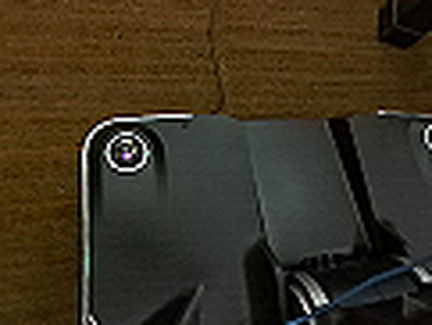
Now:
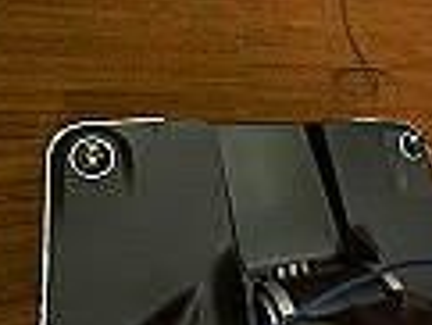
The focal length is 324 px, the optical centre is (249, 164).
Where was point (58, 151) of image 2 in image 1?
[94, 147]
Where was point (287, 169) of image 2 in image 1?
[312, 163]
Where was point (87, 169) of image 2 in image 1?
[122, 163]
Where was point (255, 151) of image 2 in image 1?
[280, 146]
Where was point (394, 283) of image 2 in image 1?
[425, 276]
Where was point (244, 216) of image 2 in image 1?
[271, 209]
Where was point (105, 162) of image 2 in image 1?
[138, 157]
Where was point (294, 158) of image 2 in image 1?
[319, 153]
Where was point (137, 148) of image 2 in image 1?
[168, 143]
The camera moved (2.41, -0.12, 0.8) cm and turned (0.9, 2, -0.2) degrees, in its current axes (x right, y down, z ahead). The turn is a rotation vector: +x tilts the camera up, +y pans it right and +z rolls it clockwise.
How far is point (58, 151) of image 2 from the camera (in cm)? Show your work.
In image 1: (94, 147)
Lens distortion: small
Corrected for the turn = (94, 147) rotated by (-0.9, -2, 0.2) degrees = (80, 151)
Disparity in x = 80 − 58 = 22 px
Pixels from centre = 80 − 249 = -169 px
Depth = (focal length × move right − pixels from centre × move ahead) ÷ disparity = (324 × 2.41 − (-169) × 0.8) ÷ 22 = (780.84 − (-135.2)) ÷ 22 = 916.04 ÷ 22 = 41.6 cm
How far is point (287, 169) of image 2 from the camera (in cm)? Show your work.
In image 1: (312, 163)
Lens distortion: small
Corrected for the turn = (312, 163) rotated by (-0.9, -2, 0.2) degrees = (300, 168)
Disparity in x = 300 − 287 = 13 px
Pixels from centre = 300 − 249 = 51 px
Depth = (focal length × move right − pixels from centre × move ahead) ÷ disparity = (324 × 2.41 − 51 × 0.8) ÷ 13 = (780.84 − 40.8) ÷ 13 = 740.04 ÷ 13 = 56.9 cm
